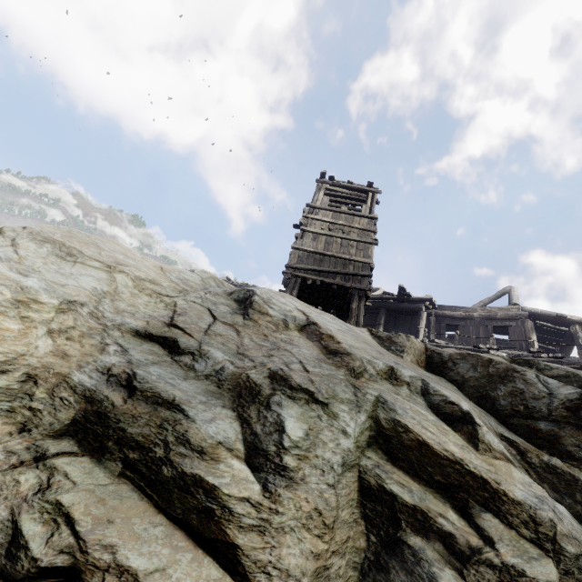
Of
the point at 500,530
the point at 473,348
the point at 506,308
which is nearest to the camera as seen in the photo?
the point at 500,530

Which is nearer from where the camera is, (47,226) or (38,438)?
(38,438)

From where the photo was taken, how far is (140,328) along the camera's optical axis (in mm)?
3400

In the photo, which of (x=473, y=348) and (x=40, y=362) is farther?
(x=473, y=348)

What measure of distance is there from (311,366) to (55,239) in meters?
3.52

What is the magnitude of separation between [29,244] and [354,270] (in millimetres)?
10963

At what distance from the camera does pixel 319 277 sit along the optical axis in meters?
12.4

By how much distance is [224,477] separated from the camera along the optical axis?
2.37 meters

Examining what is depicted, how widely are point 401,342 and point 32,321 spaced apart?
5.83 meters

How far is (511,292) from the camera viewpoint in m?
18.9

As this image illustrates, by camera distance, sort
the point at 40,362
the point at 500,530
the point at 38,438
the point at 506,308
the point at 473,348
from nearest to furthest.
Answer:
the point at 38,438
the point at 40,362
the point at 500,530
the point at 473,348
the point at 506,308

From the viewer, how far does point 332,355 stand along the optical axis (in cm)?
384

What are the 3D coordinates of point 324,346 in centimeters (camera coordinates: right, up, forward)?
(46, -77, 403)

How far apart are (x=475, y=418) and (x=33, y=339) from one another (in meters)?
4.71

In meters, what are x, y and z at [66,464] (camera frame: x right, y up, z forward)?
(-1.83, -1.42, 2.38)

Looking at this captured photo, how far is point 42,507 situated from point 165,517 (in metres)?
0.87

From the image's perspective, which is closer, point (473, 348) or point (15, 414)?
point (15, 414)

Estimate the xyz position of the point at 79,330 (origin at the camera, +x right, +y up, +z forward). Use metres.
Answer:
(-2.19, -0.41, 3.02)

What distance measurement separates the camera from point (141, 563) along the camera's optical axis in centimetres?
206

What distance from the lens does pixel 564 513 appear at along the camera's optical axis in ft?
10.9

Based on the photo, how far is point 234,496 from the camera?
2305 millimetres

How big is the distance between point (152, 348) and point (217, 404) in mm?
1022

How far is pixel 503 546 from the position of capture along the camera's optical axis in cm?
272
